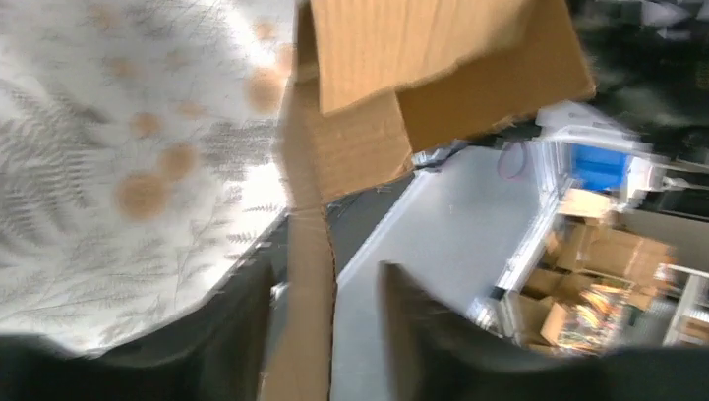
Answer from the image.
### Of the surface at 601,186 and the surface at 78,291, which lies nearer to the camera?
The surface at 78,291

### From this vantage point, how far off is the surface at 406,370? Use inches.
~4 inches

### How far from the surface at 651,291 is the surface at 406,370? Use inches.
~143 inches

### how far away is the surface at 584,314 from the camera in this shot
Use inches.
~108 inches

### Assess if the surface at 651,291 is at a larger distance from the camera than the surface at 92,98.
Yes

### Using depth, how far is the surface at 601,186 from the surface at 584,314? Use inches.
~85 inches

### What is the depth value of the surface at 442,200? Use inches.
~25 inches

### In the actual world, the surface at 78,291 is how far from the surface at 442,200? Use inches.
~19 inches

